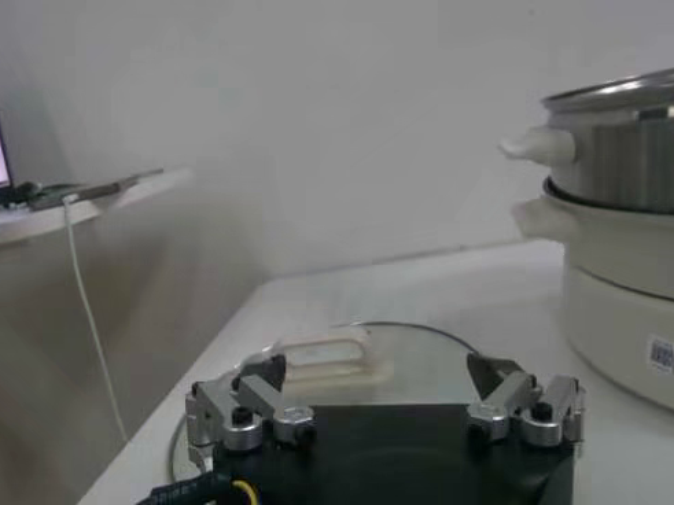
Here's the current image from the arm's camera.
Estimate the camera's range to the point at (110, 190).
0.449 meters.
Estimate how far from the lens the point at (555, 349) is.
0.407 meters.
The point at (623, 424) is how far from the camera?
0.300 meters.
Checking: how far is the point at (394, 34) from my camera right now?
0.640 meters.
Need depth of the point at (164, 249) from the camera.
0.805 meters.
